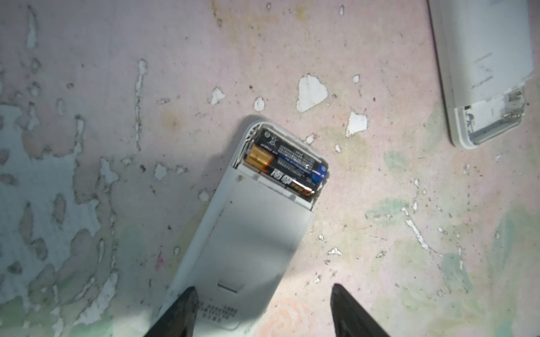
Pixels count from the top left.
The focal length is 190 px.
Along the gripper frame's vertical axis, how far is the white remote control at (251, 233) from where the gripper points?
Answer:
up: 2.2 centimetres
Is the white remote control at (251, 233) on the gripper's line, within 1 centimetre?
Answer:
no
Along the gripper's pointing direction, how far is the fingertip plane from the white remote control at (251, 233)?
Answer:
1.6 centimetres
